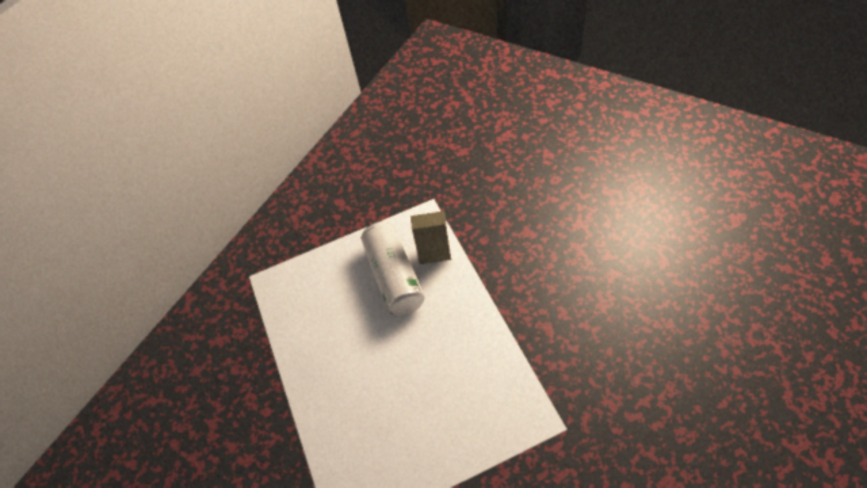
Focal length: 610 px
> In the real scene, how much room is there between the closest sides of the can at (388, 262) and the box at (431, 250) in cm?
1.4 centimeters
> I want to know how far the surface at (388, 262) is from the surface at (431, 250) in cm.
6.7 centimeters
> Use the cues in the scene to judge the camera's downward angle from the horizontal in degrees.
56 deg
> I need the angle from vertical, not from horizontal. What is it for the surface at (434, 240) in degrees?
0 deg
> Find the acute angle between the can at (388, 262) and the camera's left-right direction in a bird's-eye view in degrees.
69 deg
